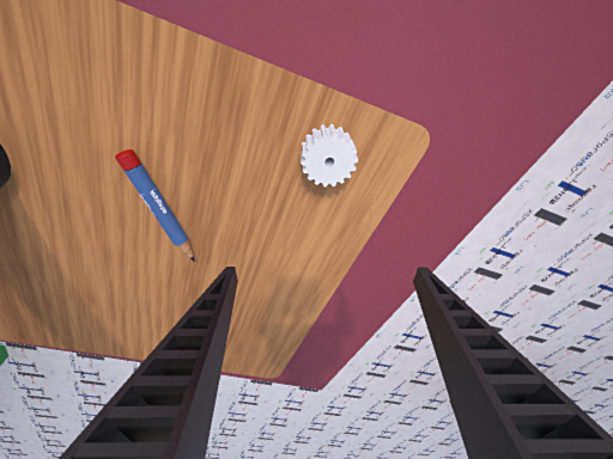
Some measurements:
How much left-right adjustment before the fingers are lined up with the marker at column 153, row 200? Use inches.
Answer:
left 5.9 inches
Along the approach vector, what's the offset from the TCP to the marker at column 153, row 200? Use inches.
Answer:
6.1 inches
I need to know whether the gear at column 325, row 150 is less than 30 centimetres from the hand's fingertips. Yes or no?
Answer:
yes
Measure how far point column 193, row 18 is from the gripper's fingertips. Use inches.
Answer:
8.1 inches
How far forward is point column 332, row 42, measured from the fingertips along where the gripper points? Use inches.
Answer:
6.8 inches
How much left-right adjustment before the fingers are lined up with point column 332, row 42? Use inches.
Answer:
right 0.5 inches
